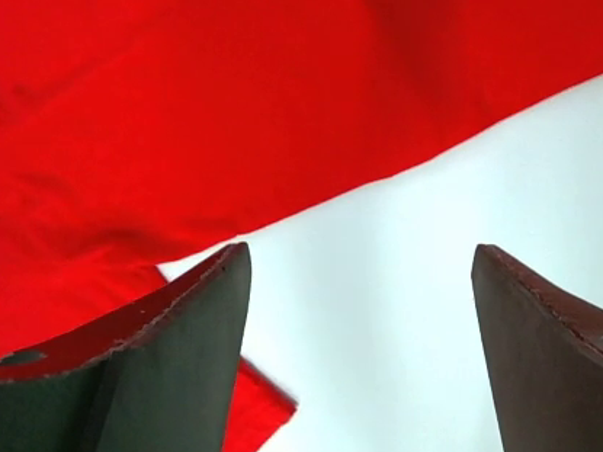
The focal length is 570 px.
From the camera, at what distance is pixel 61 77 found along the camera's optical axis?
1.018ft

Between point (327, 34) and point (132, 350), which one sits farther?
point (327, 34)

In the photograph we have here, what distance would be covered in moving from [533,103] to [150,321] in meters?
0.22

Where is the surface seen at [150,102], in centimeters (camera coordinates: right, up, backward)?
(-7.9, 6.5, -30.3)

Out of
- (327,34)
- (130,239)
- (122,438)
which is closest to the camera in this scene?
(122,438)

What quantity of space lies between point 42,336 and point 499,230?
0.28 metres

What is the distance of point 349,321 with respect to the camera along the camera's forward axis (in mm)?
328

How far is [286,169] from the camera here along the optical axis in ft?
0.98

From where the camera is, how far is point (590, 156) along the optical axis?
263mm

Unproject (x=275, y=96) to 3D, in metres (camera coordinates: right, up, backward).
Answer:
(-0.013, 0.065, -0.285)

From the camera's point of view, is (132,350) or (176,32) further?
(176,32)

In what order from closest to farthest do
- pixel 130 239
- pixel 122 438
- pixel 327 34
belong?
pixel 122 438 < pixel 327 34 < pixel 130 239

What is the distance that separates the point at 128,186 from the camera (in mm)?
324

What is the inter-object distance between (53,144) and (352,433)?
0.24 m

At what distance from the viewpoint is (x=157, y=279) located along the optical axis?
33.9cm

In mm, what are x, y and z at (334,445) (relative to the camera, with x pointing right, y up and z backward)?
(21, -138, -363)

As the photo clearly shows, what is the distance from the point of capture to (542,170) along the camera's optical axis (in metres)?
0.27

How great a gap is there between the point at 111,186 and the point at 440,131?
184 millimetres

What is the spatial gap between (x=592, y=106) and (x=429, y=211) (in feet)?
0.31

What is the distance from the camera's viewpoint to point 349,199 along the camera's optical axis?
30.0 cm

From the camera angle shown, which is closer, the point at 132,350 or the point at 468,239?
the point at 132,350

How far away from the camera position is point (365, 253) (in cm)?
31.0

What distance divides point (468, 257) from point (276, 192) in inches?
4.25
